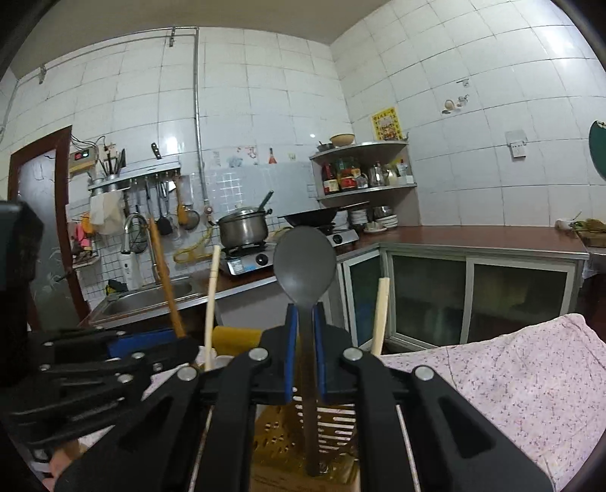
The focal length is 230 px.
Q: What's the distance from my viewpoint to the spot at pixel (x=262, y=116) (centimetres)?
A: ~148.3 cm
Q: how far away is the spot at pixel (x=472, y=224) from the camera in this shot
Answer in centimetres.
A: ~123.4 cm
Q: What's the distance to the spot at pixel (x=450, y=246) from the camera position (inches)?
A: ~34.9 in
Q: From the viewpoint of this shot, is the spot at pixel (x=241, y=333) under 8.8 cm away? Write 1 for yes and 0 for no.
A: 0
